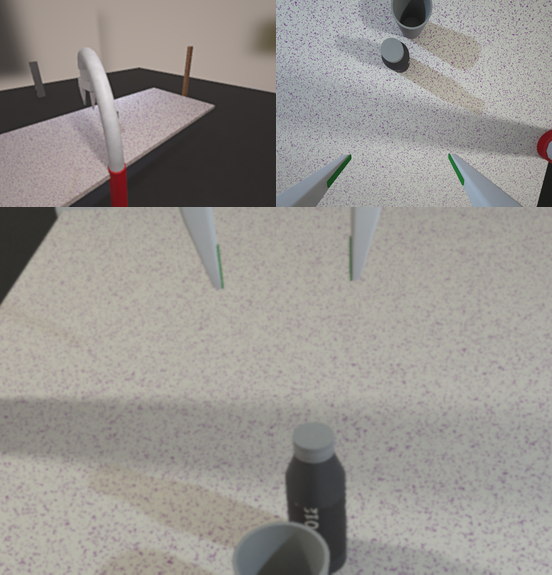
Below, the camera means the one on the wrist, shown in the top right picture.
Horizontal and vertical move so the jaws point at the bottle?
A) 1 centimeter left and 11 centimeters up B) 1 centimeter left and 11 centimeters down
A
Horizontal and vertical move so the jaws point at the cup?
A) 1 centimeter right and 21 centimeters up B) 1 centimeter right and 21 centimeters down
A
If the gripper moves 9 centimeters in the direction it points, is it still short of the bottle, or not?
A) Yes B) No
B
